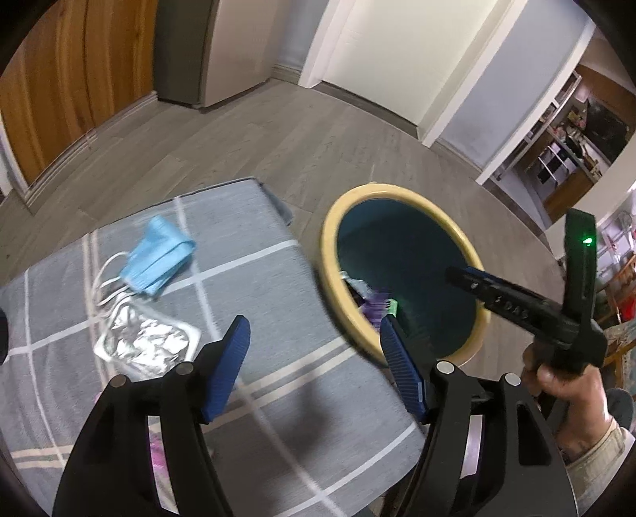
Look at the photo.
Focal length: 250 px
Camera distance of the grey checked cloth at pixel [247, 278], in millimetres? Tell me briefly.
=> The range from the camera to the grey checked cloth at pixel [247, 278] is 236 mm.
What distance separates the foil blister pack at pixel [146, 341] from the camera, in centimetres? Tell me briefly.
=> The z-distance from the camera to the foil blister pack at pixel [146, 341] is 16.8 cm.
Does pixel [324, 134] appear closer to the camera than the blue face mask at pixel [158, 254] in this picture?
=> No.
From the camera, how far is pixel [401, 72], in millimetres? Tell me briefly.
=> The estimated depth of pixel [401, 72] from the camera is 1059 mm.
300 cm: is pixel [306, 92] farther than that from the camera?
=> No.
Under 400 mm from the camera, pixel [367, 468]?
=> Yes.
